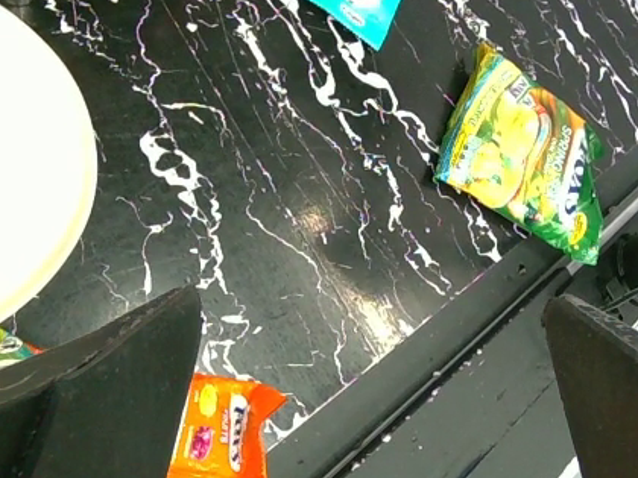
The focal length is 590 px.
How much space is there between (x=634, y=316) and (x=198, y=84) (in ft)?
1.363

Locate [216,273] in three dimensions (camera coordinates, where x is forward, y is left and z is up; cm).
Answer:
(37.2, 6.2, -2.1)

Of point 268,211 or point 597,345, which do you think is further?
point 268,211

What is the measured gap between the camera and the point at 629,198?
0.557 m

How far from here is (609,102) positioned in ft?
1.876

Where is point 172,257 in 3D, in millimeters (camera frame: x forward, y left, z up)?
(363, 86, -11)

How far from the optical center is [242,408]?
34.9 cm

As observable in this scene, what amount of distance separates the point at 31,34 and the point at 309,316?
22.9cm

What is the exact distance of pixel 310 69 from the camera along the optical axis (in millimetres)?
431

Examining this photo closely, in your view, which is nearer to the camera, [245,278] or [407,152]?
[245,278]

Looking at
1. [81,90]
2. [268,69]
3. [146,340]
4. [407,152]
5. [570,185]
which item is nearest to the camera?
[146,340]

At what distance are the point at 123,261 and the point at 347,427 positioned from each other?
17.3 centimetres

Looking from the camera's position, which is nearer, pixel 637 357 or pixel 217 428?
pixel 637 357

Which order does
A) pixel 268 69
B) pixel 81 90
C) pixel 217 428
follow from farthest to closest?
pixel 268 69
pixel 81 90
pixel 217 428

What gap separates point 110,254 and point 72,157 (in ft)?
0.189

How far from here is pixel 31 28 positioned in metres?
0.359

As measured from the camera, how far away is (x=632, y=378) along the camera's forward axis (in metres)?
0.096

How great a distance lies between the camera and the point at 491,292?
0.460 m

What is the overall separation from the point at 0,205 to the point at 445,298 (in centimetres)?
28.9

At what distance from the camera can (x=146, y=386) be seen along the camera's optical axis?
0.117 metres

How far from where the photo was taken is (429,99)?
472 millimetres

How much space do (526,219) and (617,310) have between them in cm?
12.4

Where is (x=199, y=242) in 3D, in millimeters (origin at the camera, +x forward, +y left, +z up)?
(371, 72, -2)
